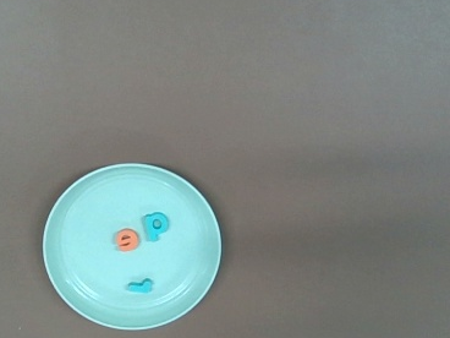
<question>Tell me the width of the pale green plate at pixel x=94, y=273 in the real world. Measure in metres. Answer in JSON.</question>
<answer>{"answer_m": 0.199}</answer>
